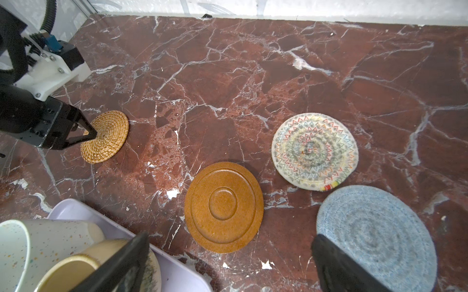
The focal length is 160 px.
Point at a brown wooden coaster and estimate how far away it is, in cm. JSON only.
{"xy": [223, 207], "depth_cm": 22.4}
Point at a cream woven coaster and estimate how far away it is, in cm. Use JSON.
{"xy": [315, 151], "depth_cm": 22.4}
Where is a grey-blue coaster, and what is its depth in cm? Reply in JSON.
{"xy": [375, 237], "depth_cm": 17.8}
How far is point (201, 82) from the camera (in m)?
0.321
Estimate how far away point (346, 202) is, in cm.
19.5
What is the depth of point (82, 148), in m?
0.319
